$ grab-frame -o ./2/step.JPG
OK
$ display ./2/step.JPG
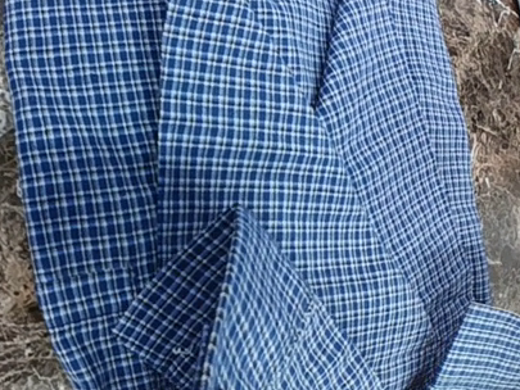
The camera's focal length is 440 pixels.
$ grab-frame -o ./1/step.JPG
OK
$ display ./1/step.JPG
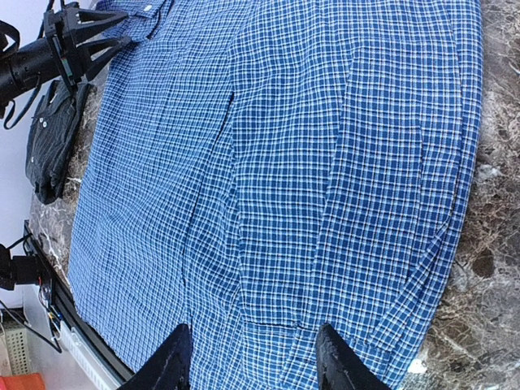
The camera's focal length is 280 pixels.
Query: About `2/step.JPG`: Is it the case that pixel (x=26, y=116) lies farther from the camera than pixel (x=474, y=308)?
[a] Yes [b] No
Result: [b]
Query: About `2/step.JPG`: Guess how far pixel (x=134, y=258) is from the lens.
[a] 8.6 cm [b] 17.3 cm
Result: [b]
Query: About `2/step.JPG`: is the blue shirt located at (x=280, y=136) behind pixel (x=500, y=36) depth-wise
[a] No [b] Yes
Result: [a]
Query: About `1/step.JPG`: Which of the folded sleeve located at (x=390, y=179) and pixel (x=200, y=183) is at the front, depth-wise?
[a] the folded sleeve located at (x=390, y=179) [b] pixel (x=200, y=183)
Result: [a]
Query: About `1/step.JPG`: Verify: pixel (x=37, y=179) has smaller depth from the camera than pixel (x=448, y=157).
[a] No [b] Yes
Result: [a]
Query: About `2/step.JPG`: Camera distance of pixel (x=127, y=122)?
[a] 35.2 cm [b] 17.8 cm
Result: [b]
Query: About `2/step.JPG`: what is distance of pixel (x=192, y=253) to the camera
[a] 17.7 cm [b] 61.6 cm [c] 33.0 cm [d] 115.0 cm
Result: [a]
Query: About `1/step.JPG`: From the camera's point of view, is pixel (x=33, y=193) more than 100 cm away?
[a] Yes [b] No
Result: [b]
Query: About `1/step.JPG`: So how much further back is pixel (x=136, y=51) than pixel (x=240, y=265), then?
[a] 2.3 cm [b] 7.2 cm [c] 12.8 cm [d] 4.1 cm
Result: [c]
